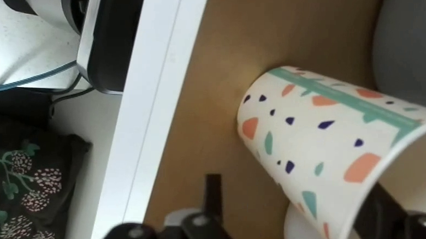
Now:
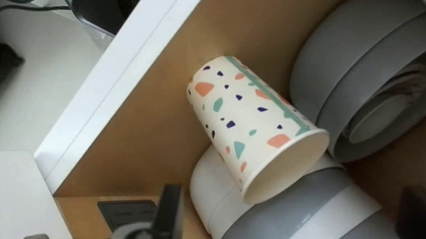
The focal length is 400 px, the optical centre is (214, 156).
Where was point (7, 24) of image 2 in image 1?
[67, 115]
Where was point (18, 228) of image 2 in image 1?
out of view
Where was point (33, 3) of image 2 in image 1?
[76, 88]
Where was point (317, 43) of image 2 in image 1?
[398, 6]
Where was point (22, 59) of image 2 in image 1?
[89, 143]
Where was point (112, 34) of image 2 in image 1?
hidden
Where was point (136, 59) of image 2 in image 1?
[151, 124]
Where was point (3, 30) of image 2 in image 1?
[67, 122]
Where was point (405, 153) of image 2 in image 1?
out of view
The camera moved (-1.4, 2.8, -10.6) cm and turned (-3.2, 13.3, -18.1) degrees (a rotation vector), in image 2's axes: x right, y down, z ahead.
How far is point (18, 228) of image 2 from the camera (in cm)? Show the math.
Same point in image 1: out of view, so can't triangulate
Estimated depth ≈ 31.2 cm
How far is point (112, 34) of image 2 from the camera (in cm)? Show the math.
Same point in image 1: hidden, so can't triangulate
Estimated depth ≈ 53.6 cm
